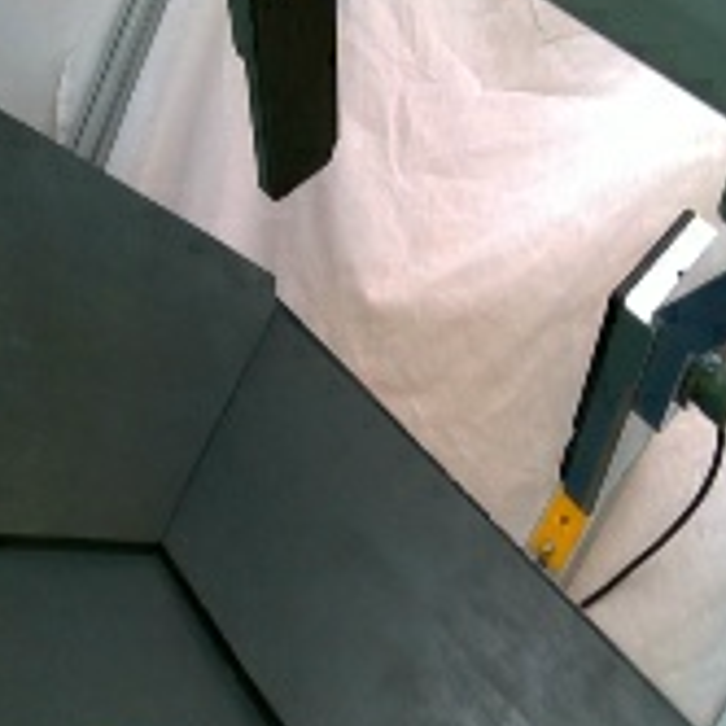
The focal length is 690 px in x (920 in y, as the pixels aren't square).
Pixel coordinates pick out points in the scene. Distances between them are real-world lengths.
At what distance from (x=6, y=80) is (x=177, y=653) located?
29.71 inches

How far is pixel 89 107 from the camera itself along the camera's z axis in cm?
100.1

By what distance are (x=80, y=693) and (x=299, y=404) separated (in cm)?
26.9

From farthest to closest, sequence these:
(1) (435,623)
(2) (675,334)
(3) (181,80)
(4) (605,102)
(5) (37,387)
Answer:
(3) (181,80), (4) (605,102), (1) (435,623), (5) (37,387), (2) (675,334)

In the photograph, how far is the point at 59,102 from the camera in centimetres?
100.5

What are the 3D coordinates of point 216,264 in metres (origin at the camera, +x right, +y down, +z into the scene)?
(-0.127, -0.063, 0.608)

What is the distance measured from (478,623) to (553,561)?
107 millimetres

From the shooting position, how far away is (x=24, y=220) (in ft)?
1.494

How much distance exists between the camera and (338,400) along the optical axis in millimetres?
595

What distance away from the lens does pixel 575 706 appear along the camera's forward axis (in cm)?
44.4

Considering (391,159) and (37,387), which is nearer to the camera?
(37,387)

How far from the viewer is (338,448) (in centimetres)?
56.5

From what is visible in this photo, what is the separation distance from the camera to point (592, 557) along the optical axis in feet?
1.907

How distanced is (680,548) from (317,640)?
0.301m

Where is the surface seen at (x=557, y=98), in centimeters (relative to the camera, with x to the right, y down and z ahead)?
(19.1, -19.4, 68.1)

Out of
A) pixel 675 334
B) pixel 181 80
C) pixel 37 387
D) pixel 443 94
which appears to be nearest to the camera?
pixel 675 334

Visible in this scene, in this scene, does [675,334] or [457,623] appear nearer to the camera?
[675,334]

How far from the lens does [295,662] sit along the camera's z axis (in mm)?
459

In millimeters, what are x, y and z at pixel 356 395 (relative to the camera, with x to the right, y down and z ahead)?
(-5, 22, 598)

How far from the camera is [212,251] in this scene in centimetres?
60.7

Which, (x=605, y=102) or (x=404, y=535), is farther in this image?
(x=605, y=102)

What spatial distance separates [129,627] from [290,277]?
0.402 metres

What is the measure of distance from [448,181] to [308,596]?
0.366 m
